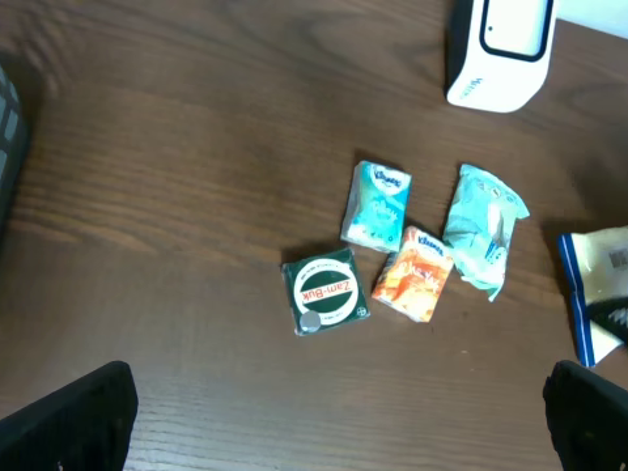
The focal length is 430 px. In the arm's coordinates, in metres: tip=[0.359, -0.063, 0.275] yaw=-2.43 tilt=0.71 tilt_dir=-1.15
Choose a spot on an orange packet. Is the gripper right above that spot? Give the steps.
Orange packet: at (416, 272)
Where the gripper would land: (254, 345)
Error right in the image ≈ 0.136 m
Error up in the image ≈ 0.064 m
Image right, in the arm's axes = (cos(yaw), sin(yaw)) = (cos(-2.43), sin(-2.43)) = (-0.757, -0.653)
Image up, in the arm's axes = (-sin(yaw), cos(yaw)) = (0.653, -0.757)
Move = error right × image right + error up × image up = 0.136 × (-0.757, -0.653) + 0.064 × (0.653, -0.757) = (-0.061, -0.137) m
New position = tip + move = (0.359, -0.063) + (-0.061, -0.137) = (0.298, -0.200) m
Distance to move = √((-0.061)² + (-0.137)²) = 0.150 m
Lined up (within 0.02 m)? 0.150 ≥ 0.02, so no
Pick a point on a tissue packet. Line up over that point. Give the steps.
Tissue packet: at (486, 209)
Where the gripper would land: (254, 345)
Error right in the image ≈ 0.206 m
Error up in the image ≈ 0.125 m
Image right, in the arm's axes = (cos(yaw), sin(yaw)) = (cos(-2.43), sin(-2.43)) = (-0.757, -0.653)
Image up, in the arm's axes = (-sin(yaw), cos(yaw)) = (0.653, -0.757)
Move = error right × image right + error up × image up = 0.206 × (-0.757, -0.653) + 0.125 × (0.653, -0.757) = (-0.074, -0.229) m
New position = tip + move = (0.359, -0.063) + (-0.074, -0.229) = (0.285, -0.292) m
Distance to move = √((-0.074)² + (-0.229)²) = 0.241 m
Lined up already (within 0.02 m)? 0.241 ≥ 0.02, so no
